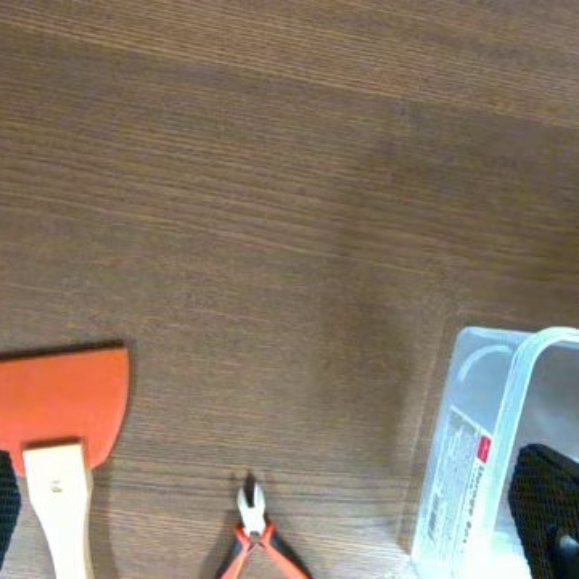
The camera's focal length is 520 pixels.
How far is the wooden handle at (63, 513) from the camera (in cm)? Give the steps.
Real size ≈ 3.0 cm
Edges: (39, 517), (90, 509)
Apparent size = sqrt((90 - 39)^2 + (517 - 509)^2) = 52 px
Depth = focal length * real size / apparent size = 520 * 3.0 / 52 = 30.0 cm
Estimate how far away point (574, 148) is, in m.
0.333
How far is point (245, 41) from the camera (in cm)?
31.9
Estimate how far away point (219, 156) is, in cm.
32.1
